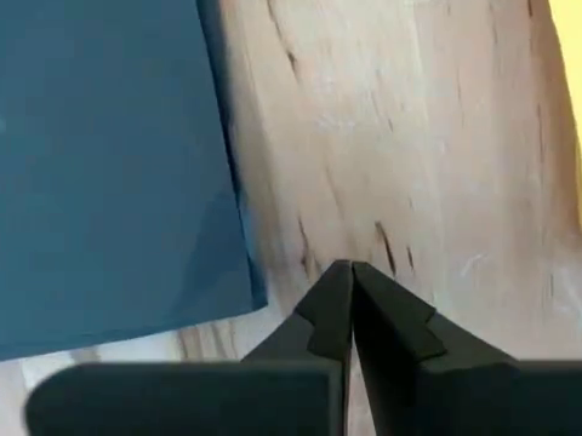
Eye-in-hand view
<question>Roughly how far is the spot at 35,216 from the spot at 297,274 in the actual scene? Round it. Reply in plain English.</question>
<answer>The vector from the spot at 35,216 to the spot at 297,274 has a length of 3 in.</answer>
<question>Not the pixel distance, the real one: how far is the spot at 391,252 from the spot at 53,353? Round it. Reply in plain English.</question>
<answer>Measured point to point, the spot at 391,252 and the spot at 53,353 are 4 in apart.</answer>
<question>Could you estimate how far the spot at 297,274 is from the camera? Round it. Reply in plain English.</question>
<answer>By my estimate, the spot at 297,274 is 4 in from the camera.</answer>
